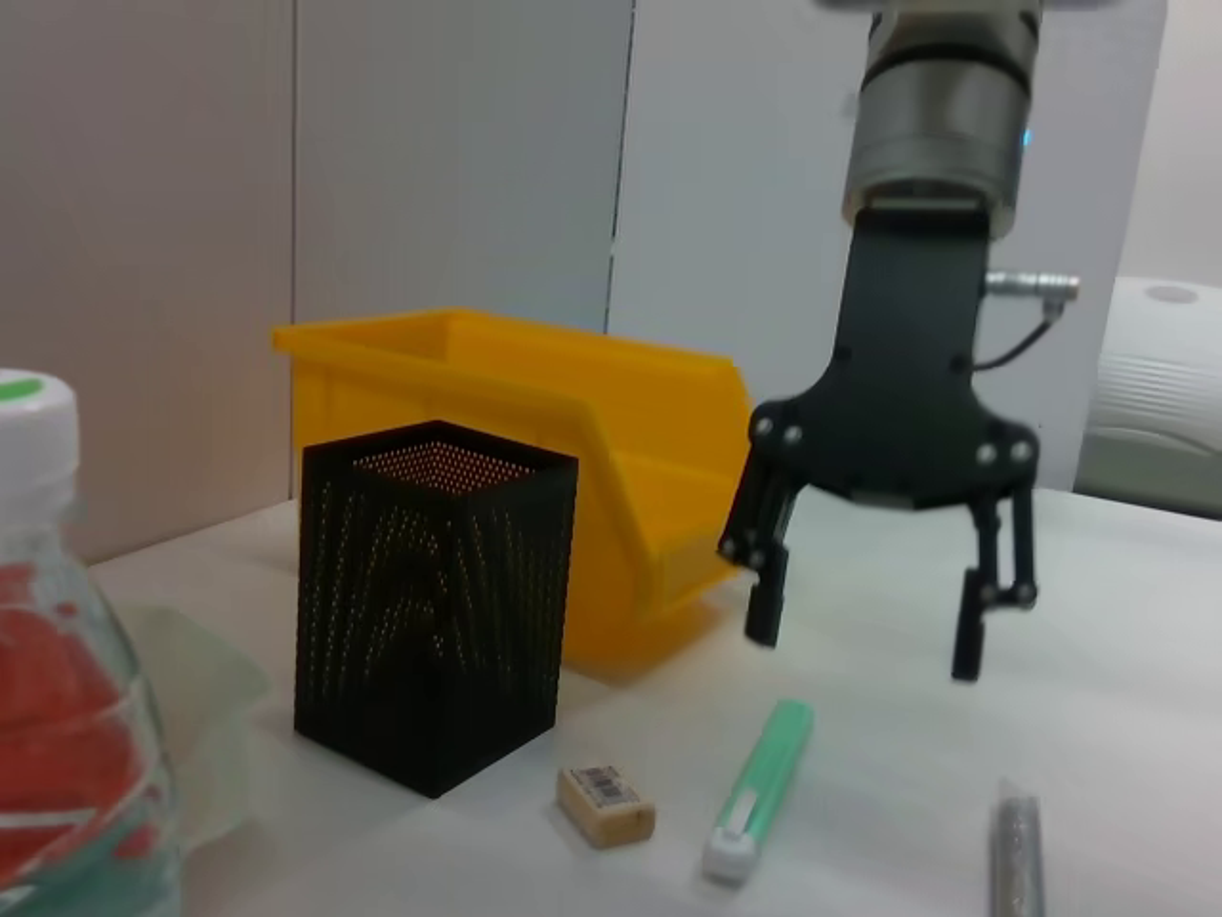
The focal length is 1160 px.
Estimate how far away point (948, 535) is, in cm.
73.3
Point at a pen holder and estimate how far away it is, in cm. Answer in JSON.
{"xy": [434, 600], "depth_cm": 38.3}
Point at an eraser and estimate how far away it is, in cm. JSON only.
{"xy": [608, 803], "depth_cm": 38.5}
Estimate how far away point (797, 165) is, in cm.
93.5
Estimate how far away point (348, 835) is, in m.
0.379
